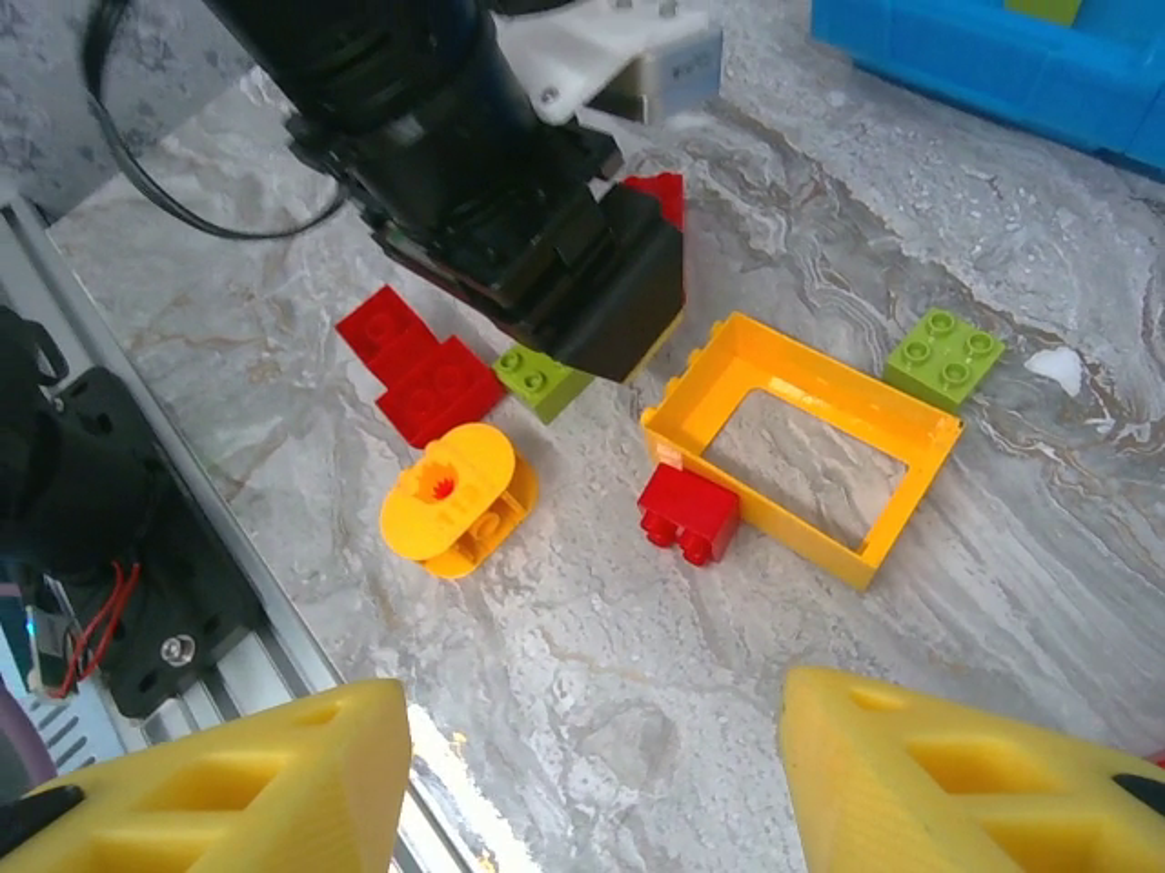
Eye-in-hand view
Is the green brick located at (547, 377) or is the small red brick located at (688, 515) the farther one from the camera?
The green brick is farther.
The small red brick located at (688, 515) — how wide is it in reality?
Probably around 0.035 meters.
What's the range from the camera to the table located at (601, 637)?
0.275 meters.
how far between the green brick located at (547, 377) and the small red brick located at (688, 515)
Close to 0.093 meters.
